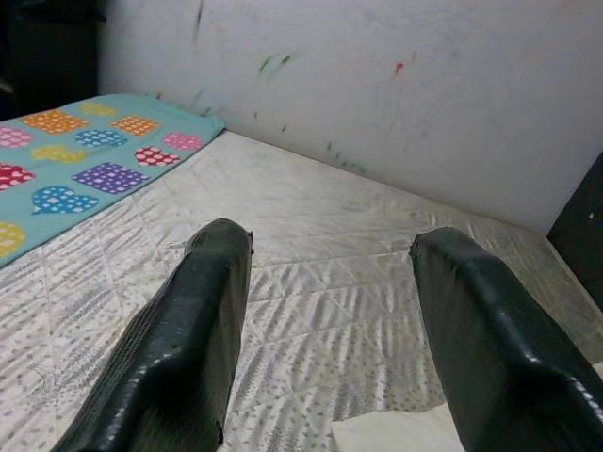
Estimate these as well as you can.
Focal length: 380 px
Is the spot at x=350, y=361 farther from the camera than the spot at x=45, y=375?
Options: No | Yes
Yes
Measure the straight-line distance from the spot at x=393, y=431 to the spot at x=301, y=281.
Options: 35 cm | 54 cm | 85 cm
35 cm
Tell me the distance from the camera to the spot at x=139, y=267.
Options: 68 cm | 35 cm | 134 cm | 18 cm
68 cm
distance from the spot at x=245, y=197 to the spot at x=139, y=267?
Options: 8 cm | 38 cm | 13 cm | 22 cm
38 cm
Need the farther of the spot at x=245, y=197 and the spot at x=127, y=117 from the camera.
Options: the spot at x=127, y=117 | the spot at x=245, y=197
the spot at x=127, y=117
